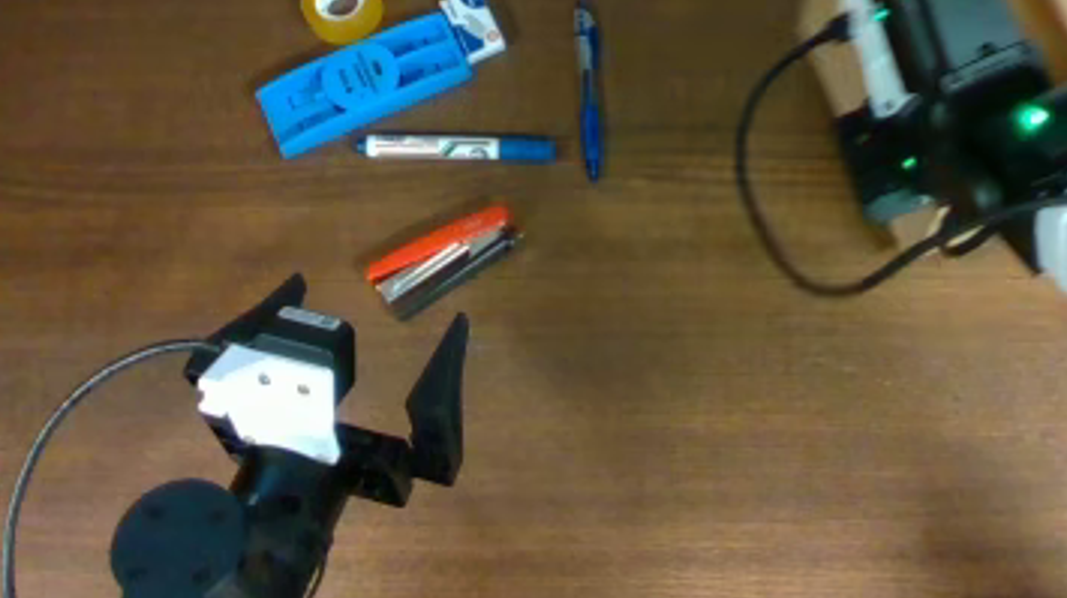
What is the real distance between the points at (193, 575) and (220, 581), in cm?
1.1
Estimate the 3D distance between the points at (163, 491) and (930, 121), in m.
0.400
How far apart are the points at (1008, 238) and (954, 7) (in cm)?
10.9
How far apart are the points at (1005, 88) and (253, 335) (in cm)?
41.5
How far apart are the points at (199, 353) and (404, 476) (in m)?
0.125
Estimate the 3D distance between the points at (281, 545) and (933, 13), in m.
0.401
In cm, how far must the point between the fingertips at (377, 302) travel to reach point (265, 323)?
6.1
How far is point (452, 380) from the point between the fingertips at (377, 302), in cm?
6.5
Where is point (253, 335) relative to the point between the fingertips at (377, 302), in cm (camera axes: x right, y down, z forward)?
-6.0, 1.4, -3.3
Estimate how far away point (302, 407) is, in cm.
70.0
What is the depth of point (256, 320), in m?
0.745
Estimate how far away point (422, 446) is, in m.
0.712
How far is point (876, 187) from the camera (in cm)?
75.9
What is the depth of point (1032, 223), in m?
0.575
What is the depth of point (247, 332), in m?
0.736
